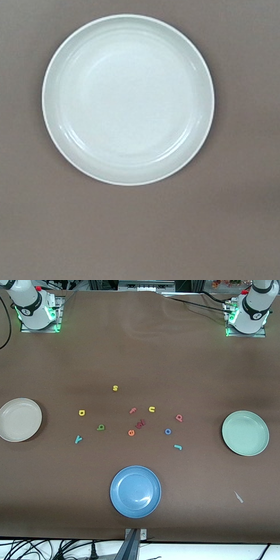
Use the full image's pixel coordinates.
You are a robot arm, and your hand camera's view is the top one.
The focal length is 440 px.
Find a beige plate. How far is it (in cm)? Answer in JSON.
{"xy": [128, 100], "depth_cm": 52.5}
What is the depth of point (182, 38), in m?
0.48
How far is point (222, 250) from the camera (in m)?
0.59
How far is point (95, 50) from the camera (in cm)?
50.5
